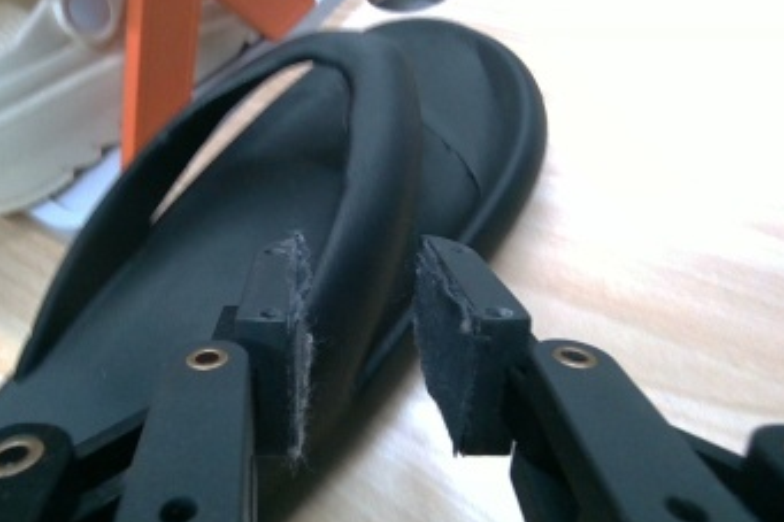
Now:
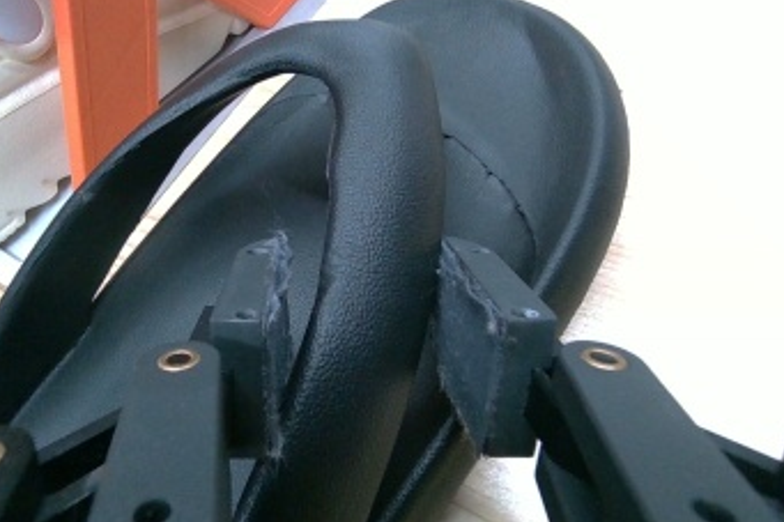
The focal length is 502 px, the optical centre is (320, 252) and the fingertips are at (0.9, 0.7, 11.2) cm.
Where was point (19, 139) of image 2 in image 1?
[81, 107]
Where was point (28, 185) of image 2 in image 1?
[81, 145]
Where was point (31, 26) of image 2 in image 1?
[100, 20]
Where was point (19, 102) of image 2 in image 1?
[86, 77]
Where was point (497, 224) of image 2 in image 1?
[454, 182]
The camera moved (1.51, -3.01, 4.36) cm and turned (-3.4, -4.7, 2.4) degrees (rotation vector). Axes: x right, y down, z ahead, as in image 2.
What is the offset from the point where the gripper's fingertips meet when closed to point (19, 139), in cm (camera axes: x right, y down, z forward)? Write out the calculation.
Match in image 1: (81, 107)
Lens distortion: small
With the camera's turn undone = (81, 107) rotated by (3.4, 4.7, -2.4) degrees = (120, 89)
Disparity in x = 120 - 19 = 101 px
Pixels from centre = 120 - 320 = -200 px
Depth = (focal length · move right - pixels from centre · move ahead) / disparity = (502 · 1.51 - (-200) · 4.36) / 101 = (758.02 - (-872)) / 101 = 1630.02 / 101 = 16.1 cm
Right of the camera ≈ -9.8 cm
Down from the camera ≈ -3.7 cm
From the fingertips = (right, down, depth) - fingertips = (-9.8, -3.7, 16.1) - (0.9, 0.7, 11.2) = (-10.7, -4.4, 4.9) cm
Would closing now pinch that exact spot? no
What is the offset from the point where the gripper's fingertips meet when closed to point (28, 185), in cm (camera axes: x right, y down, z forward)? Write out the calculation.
Match in image 1: (81, 145)
Lens distortion: small
With the camera's turn undone = (81, 145) rotated by (3.4, 4.7, -2.4) degrees = (122, 127)
Disparity in x = 122 - 28 = 94 px
Pixels from centre = 122 - 320 = -198 px
Depth = (focal length · move right - pixels from centre · move ahead) / disparity = (502 · 1.51 - (-198) · 4.36) / 94 = (758.02 - (-863.28)) / 94 = 1621.3 / 94 = 17.2 cm
Right of the camera = (x - centre x) · depth / focal length = (28 - 320) · 17.2 / 502 = -10.0 cm
Down from the camera = (y - centre y) · depth / focal length = (185 - 252) · 17.2 / 502 = -2.3 cm
From the fingertips = (right, down, depth) - fingertips = (-10.0, -2.3, 17.2) - (0.9, 0.7, 11.2) = (-10.9, -3.0, 6.0) cm
Would closing now pinch that exact spot? no
